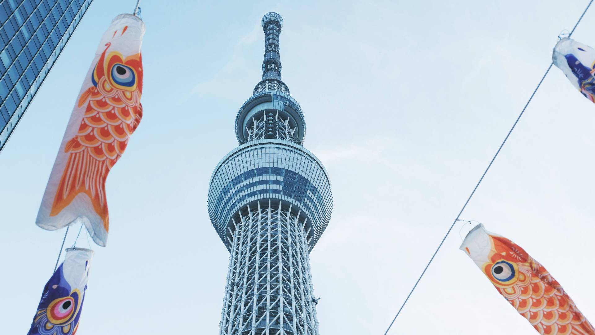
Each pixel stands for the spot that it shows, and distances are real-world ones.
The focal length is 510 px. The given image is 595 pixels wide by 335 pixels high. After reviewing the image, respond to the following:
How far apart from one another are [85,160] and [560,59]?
2030 centimetres

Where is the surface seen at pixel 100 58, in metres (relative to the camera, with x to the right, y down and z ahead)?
(-7.60, -4.19, 19.48)

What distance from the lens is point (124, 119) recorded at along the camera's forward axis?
18641mm

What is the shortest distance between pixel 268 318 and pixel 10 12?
51.2m

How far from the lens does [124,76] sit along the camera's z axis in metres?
19.3

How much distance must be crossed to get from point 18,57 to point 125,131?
51258mm

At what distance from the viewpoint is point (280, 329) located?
70.2 metres

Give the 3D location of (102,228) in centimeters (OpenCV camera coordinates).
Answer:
(-643, 200, 1669)

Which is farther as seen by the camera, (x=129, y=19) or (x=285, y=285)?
(x=285, y=285)

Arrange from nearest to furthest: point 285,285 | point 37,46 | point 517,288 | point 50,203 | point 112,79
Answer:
1. point 50,203
2. point 112,79
3. point 517,288
4. point 37,46
5. point 285,285

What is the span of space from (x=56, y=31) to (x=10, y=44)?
1199 cm

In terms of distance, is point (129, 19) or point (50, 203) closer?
point (50, 203)

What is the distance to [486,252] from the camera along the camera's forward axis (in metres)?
24.3

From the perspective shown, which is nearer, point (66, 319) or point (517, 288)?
point (66, 319)

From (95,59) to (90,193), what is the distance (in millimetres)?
5840

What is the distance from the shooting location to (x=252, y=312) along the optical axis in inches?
2896

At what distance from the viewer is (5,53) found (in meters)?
57.9

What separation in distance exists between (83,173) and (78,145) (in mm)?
1114

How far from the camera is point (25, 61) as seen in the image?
62.1 metres

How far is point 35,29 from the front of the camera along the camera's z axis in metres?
64.5

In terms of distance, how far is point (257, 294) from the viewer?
76.6 metres

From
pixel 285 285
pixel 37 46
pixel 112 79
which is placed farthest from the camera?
pixel 285 285

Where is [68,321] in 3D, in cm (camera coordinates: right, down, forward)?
(-809, 543, 1786)
